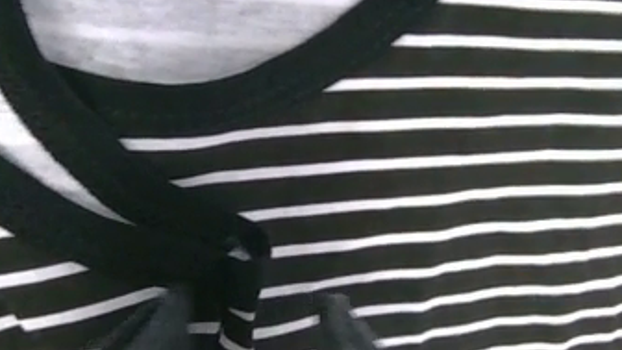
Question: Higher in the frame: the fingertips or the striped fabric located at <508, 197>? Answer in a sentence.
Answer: The striped fabric located at <508, 197> is higher in the frame.

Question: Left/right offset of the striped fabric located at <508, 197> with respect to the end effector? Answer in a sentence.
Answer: The side-to-side move that centers the gripper on the striped fabric located at <508, 197> is 6.5cm right.

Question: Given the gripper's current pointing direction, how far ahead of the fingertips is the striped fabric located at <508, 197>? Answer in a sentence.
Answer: The gripper's remaining advance to be level with the striped fabric located at <508, 197> is 4.6cm.

